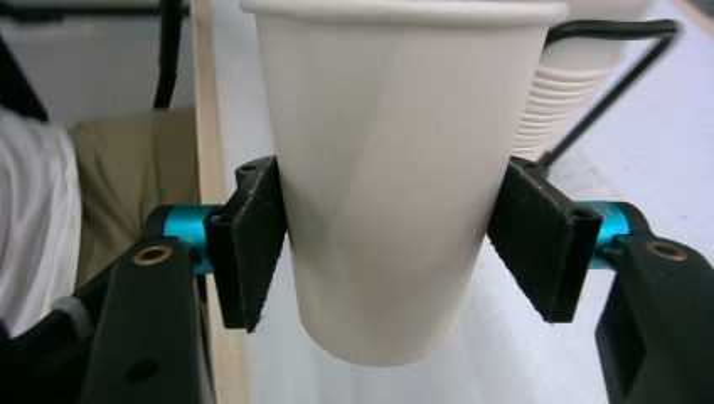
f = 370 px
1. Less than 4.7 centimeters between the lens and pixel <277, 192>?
no
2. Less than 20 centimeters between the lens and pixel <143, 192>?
no
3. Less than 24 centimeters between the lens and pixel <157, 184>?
no
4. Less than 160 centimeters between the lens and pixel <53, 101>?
yes
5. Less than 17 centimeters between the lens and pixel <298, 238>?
yes
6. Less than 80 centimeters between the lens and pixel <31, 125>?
yes
